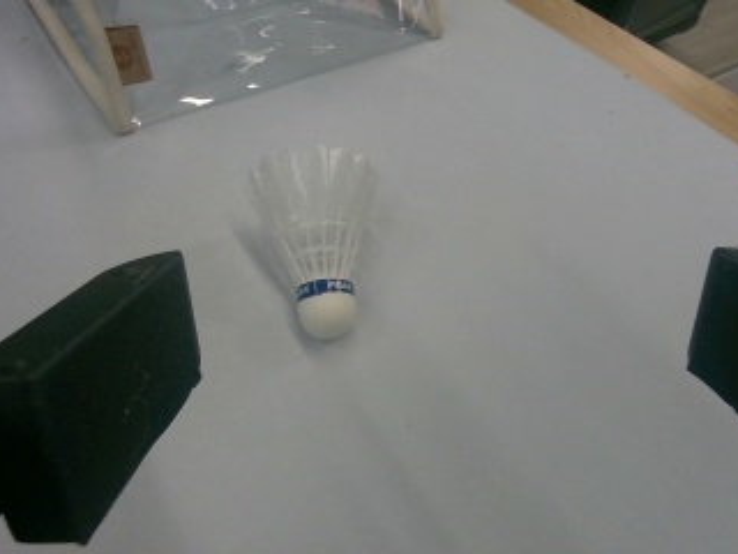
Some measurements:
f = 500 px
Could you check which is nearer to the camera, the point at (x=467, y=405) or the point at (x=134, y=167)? point at (x=467, y=405)
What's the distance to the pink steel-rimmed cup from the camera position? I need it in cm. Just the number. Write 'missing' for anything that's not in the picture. missing
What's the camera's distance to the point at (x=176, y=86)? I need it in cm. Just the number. 34.2
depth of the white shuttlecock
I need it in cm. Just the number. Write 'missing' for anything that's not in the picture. 22.3
